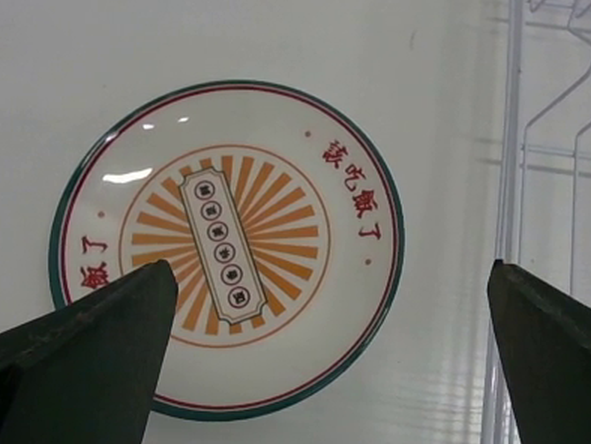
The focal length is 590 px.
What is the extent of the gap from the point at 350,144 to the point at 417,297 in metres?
0.101

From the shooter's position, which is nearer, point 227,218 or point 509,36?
point 227,218

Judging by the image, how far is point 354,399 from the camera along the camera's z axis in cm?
32.4

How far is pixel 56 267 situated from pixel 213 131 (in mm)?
121

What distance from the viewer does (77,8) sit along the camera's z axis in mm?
428

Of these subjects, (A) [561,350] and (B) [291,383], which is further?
(B) [291,383]

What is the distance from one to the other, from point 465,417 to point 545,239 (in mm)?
117

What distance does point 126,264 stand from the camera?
0.356 m

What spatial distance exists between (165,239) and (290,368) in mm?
107

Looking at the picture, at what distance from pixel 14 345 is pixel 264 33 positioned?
0.348m

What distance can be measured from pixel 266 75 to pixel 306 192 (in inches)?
3.63

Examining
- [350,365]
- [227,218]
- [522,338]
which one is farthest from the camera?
[227,218]

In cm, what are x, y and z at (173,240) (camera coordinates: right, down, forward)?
(-7.2, 1.1, 36.0)

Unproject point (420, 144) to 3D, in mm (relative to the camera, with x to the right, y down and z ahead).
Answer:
(81, -50, 373)

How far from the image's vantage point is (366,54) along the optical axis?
399mm

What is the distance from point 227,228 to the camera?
1.179 ft

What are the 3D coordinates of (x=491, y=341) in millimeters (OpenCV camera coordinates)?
(112, 68, 328)

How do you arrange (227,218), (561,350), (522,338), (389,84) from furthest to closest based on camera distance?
(389,84), (227,218), (522,338), (561,350)

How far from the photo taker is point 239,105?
0.378 m

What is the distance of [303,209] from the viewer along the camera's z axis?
0.359m

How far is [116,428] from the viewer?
119 millimetres

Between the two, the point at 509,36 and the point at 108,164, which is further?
the point at 509,36

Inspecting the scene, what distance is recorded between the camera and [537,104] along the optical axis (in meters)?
0.378
